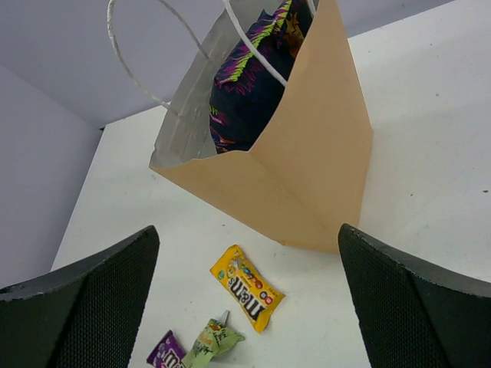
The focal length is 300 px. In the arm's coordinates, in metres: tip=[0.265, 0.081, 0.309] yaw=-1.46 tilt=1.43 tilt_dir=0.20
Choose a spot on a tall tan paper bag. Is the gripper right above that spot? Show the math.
Tall tan paper bag: at (295, 187)
Spot straight below the gripper: (372, 308)
Offset right in the picture ≈ -0.013 m
Offset up in the picture ≈ 0.077 m
Picture right, in the arm's axes = (cos(yaw), sin(yaw)) = (cos(-1.46), sin(-1.46)) = (0.111, -0.994)
Picture up, in the arm's axes = (-sin(yaw), cos(yaw)) = (0.994, 0.111)
Move = offset right × picture right + offset up × picture up = -0.013 × (0.111, -0.994) + 0.077 × (0.994, 0.111) = (0.075, 0.021) m
Goal = tip + move = (0.265, 0.081) + (0.075, 0.021) = (0.340, 0.102) m
Distance to move = √(0.075² + 0.021²) = 0.078 m
Lined up (within 0.02 m)? 0.078 ≥ 0.02, so no
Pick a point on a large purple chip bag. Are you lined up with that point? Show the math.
Large purple chip bag: at (167, 354)
Spot straight below the gripper: (372, 308)
Offset right in the picture ≈ -0.313 m
Offset up in the picture ≈ -0.049 m
Picture right, in the arm's axes = (cos(yaw), sin(yaw)) = (cos(-1.46), sin(-1.46)) = (0.111, -0.994)
Picture up, in the arm's axes = (-sin(yaw), cos(yaw)) = (0.994, 0.111)
Move = offset right × picture right + offset up × picture up = -0.313 × (0.111, -0.994) + (-0.049) × (0.994, 0.111) = (-0.083, 0.306) m
Goal = tip + move = (0.265, 0.081) + (-0.083, 0.306) = (0.182, 0.387) m
Distance to move = √((-0.083)² + 0.306²) = 0.317 m
Lined up (within 0.02 m)? 0.317 ≥ 0.02, so no
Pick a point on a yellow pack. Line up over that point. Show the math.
Yellow pack: at (235, 272)
Spot straight below the gripper: (372, 308)
Offset right in the picture ≈ -0.190 m
Offset up in the picture ≈ 0.064 m
Picture right, in the arm's axes = (cos(yaw), sin(yaw)) = (cos(-1.46), sin(-1.46)) = (0.111, -0.994)
Picture up, in the arm's axes = (-sin(yaw), cos(yaw)) = (0.994, 0.111)
Move = offset right × picture right + offset up × picture up = -0.190 × (0.111, -0.994) + 0.064 × (0.994, 0.111) = (0.043, 0.196) m
Goal = tip + move = (0.265, 0.081) + (0.043, 0.196) = (0.308, 0.277) m
Distance to move = √(0.043² + 0.196²) = 0.201 m
Lined up to begin with (within 0.02 m)? 0.201 ≥ 0.02, so no
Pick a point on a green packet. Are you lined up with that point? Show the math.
Green packet: at (217, 337)
Spot straight below the gripper: (372, 308)
Offset right in the picture ≈ -0.210 m
Offset up in the picture ≈ -0.028 m
Picture right, in the arm's axes = (cos(yaw), sin(yaw)) = (cos(-1.46), sin(-1.46)) = (0.111, -0.994)
Picture up, in the arm's axes = (-sin(yaw), cos(yaw)) = (0.994, 0.111)
Move = offset right × picture right + offset up × picture up = -0.210 × (0.111, -0.994) + (-0.028) × (0.994, 0.111) = (-0.051, 0.206) m
Goal = tip + move = (0.265, 0.081) + (-0.051, 0.206) = (0.214, 0.287) m
Distance to move = √((-0.051)² + 0.206²) = 0.212 m
Lined up (within 0.02 m)? 0.212 ≥ 0.02, so no
